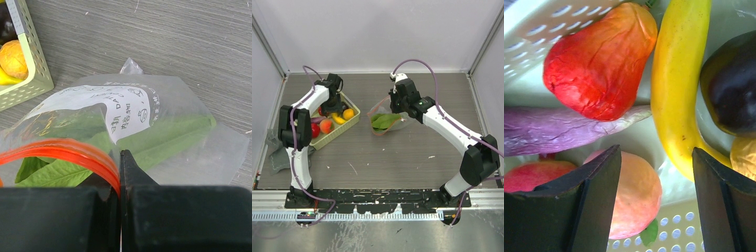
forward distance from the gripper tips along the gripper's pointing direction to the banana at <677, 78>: 16 mm.
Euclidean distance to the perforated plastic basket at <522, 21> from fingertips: 105 mm.
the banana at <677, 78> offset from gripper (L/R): 13 mm right.
